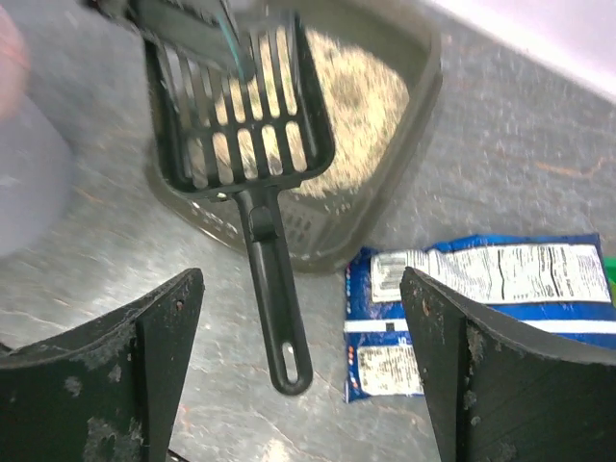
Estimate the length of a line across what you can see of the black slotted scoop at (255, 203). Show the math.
True size ≈ 18.9 cm
Opposite edges: (228, 78), (297, 394)
Size in the image = √((297 - 228)² + (394 - 78)²) = 323 px
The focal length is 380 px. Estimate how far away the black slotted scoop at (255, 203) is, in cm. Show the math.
Distance = focal length · true size / size in the image = 380 · 18.9 / 323 = 22.2 cm
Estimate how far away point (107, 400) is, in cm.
7.9
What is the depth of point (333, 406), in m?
0.416
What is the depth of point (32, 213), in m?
0.399
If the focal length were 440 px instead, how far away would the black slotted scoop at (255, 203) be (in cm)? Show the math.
Distance = focal length · true size / size in the image = 440 · 18.9 / 323 = 25.7 cm
